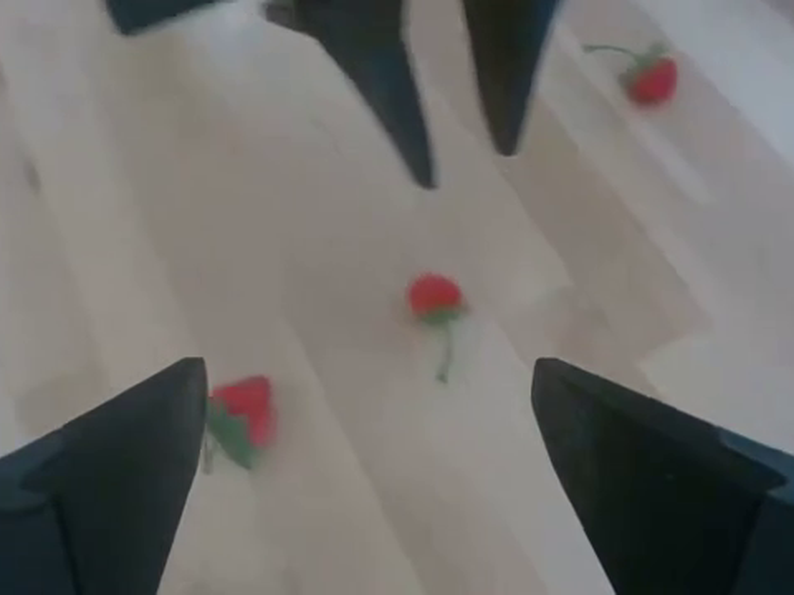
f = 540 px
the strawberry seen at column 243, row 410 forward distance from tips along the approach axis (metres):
0.103
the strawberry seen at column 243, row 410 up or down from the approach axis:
down
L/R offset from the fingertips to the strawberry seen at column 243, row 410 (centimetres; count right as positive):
-4.9
